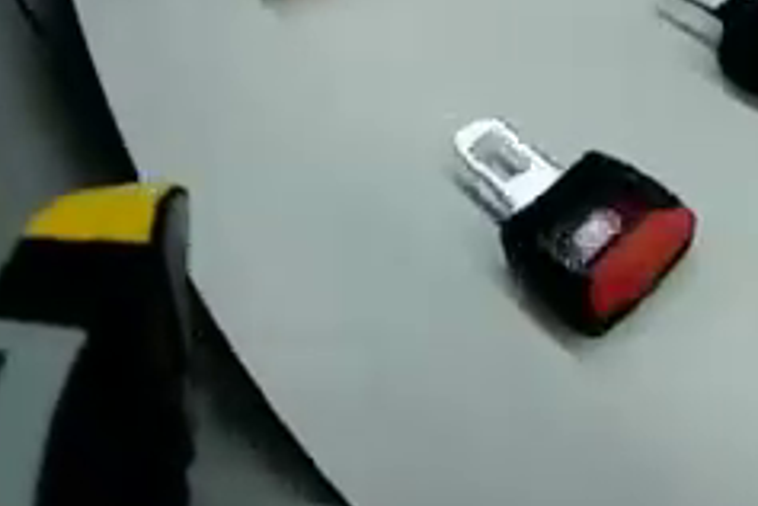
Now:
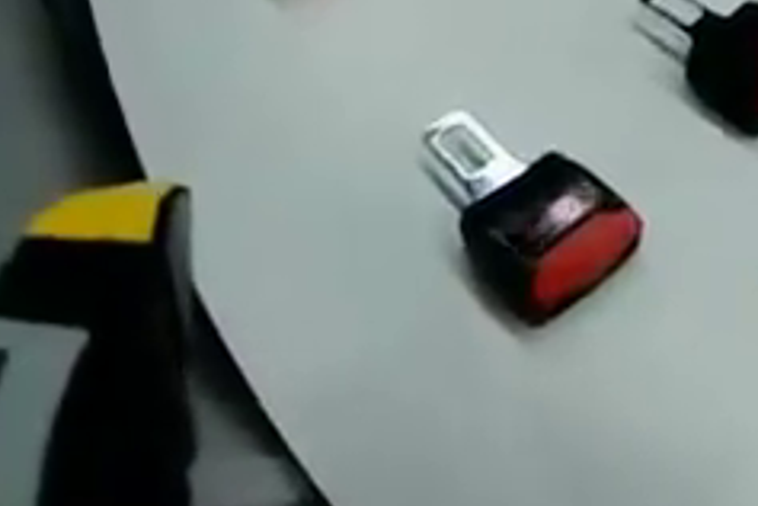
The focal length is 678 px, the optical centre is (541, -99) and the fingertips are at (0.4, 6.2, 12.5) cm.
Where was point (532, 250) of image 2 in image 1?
[584, 258]
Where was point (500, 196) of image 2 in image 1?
[542, 204]
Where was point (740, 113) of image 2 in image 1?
out of view
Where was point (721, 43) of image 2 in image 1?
[751, 24]
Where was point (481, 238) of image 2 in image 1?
[527, 249]
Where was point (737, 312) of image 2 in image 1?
out of view
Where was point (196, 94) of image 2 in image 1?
[202, 115]
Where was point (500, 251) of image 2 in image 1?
[550, 261]
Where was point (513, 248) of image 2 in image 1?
[564, 257]
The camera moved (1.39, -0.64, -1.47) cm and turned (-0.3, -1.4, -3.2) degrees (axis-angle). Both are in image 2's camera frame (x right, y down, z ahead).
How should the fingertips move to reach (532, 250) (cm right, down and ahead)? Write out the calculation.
Match in image 1: (584, 258)
Lens distortion: large, but it has little effect on this depth
Without the rotation = (584, 258) rotated by (0.3, 1.4, 3.2) degrees = (581, 256)
Shift in x = 581 - 532 = 49 px
Pixels from centre = 581 - 541 = 40 px
Depth = (focal length * move right - pixels from centre * move ahead) / shift = (678 * 1.39 - 40 * (-1.47)) / 49 = (942.42 - (-58.8)) / 49 = 1001.22 / 49 = 20.4 cm
Right of the camera ~ -0.3 cm
Down from the camera ~ 11.6 cm
Offset = (right, down, depth) - fingertips = (-0.3, 11.6, 20.4) - (0.4, 6.2, 12.5) = (-0.7, 5.4, 7.9) cm
Between the fingers? no
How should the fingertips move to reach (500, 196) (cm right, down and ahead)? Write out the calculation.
Match in image 1: (542, 204)
Lens distortion: large, but it has little effect on this depth
Without the rotation = (542, 204) rotated by (0.3, 1.4, 3.2) degrees = (542, 200)
Shift in x = 542 - 500 = 42 px
Pixels from centre = 542 - 541 = 1 px
Depth = (focal length * move right - pixels from centre * move ahead) / shift = (678 * 1.39 - 1 * (-1.47)) / 42 = (942.42 - (-1.47)) / 42 = 943.89 / 42 = 22.5 cm
Right of the camera ~ -1.4 cm
Down from the camera ~ 10.5 cm
Offset = (right, down, depth) - fingertips = (-1.4, 10.5, 22.5) - (0.4, 6.2, 12.5) = (-1.8, 4.3, 10.0) cm
Between the fingers? no
